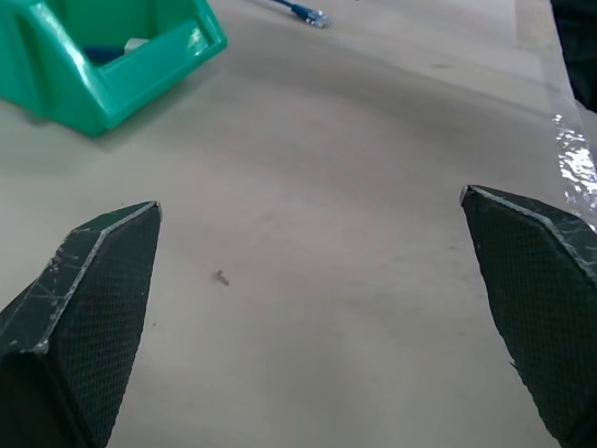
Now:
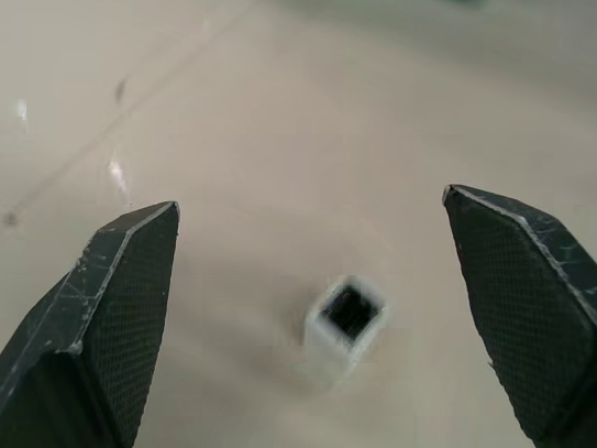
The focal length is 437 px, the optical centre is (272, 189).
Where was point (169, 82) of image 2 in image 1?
out of view
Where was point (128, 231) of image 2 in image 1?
on the gripper
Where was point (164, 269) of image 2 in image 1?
on the gripper
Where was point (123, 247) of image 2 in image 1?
on the gripper
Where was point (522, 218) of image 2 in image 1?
on the gripper
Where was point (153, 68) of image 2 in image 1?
out of view
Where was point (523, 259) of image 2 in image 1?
on the gripper
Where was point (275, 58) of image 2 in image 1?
out of view
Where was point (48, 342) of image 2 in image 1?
on the gripper
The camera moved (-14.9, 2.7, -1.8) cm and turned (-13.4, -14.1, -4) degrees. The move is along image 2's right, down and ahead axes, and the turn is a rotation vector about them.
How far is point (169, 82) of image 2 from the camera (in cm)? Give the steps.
Same point in image 1: out of view, so can't triangulate
Depth: about 23.6 cm
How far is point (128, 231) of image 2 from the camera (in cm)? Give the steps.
Same point in image 1: it moves with the camera, so can't triangulate
Depth: about 7.6 cm
